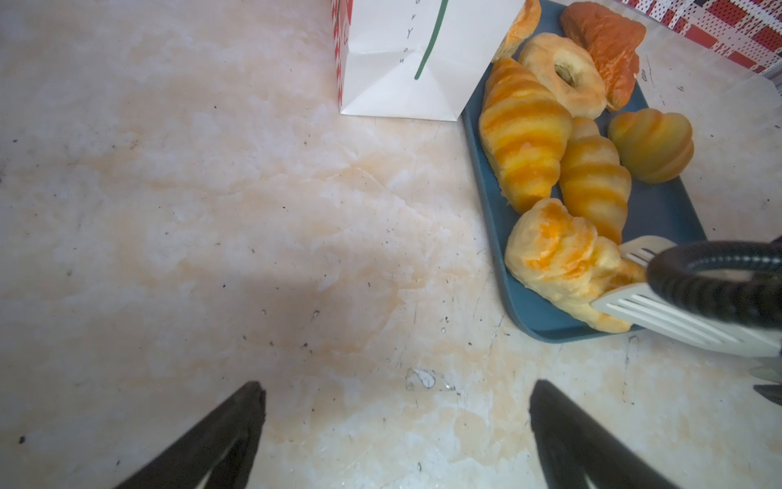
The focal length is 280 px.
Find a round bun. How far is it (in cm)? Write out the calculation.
Location: (552, 56)
Edges: (534, 36), (604, 109)
Span in the image = √((604 - 534)² + (109 - 36)²) = 101 px
Real span ≈ 10.1 cm
Depth = focal length × real span / span in the image = 280 × 10.1 / 101 = 28.0 cm
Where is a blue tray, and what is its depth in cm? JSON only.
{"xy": [661, 214], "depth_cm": 30.6}
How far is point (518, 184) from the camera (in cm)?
23.2
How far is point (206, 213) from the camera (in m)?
0.180
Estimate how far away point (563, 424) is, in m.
0.074
